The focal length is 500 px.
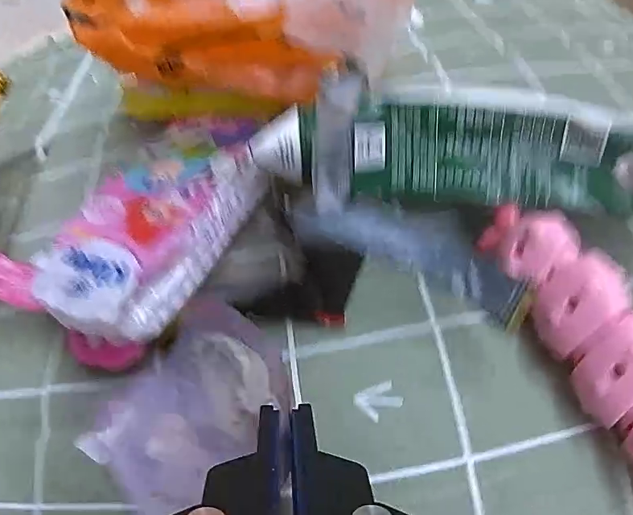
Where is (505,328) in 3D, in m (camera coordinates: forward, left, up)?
(0.161, -0.065, -0.023)

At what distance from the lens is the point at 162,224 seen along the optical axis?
17.4 centimetres

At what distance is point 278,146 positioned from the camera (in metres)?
0.162

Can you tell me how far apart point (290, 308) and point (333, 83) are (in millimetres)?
80

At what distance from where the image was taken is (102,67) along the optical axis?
0.345 meters

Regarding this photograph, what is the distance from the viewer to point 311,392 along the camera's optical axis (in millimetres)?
158

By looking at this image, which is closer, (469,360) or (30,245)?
(469,360)

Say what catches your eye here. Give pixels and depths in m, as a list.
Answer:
- green pouch [473,152]: 0.161 m
- pink packet [151,241]: 0.169 m
- pale purple pouch [183,418]: 0.155 m
- orange bag [199,39]: 0.184 m

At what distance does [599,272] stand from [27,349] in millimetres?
220

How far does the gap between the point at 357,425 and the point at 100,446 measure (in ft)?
0.294

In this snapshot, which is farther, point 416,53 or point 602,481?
point 416,53

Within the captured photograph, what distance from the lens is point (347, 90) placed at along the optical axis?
163mm

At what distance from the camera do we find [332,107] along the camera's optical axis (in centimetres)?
15.9

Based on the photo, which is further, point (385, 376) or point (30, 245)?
point (30, 245)

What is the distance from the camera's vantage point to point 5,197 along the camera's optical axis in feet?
0.852

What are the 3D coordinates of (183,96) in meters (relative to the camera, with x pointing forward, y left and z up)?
(0.216, 0.060, 0.075)

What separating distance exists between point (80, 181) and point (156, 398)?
5.94 inches

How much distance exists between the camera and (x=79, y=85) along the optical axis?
332mm
